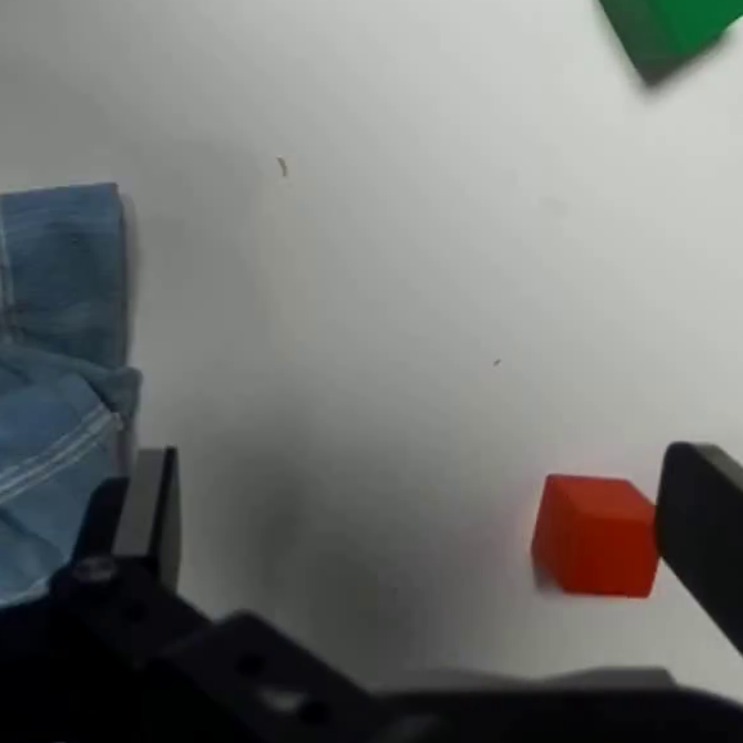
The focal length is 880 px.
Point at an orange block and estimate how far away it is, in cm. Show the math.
Position in the image: (594, 553)
Endpoints: (591, 593), (600, 479)
Apparent size = √((600 - 591)² + (593 - 479)²) = 114 px
Actual size ≈ 6.3 cm
Distance = focal length × actual size / apparent size = 880 × 6.3 / 114 = 48.6 cm
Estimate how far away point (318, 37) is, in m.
0.435
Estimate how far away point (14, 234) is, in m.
0.416
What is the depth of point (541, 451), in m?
0.503
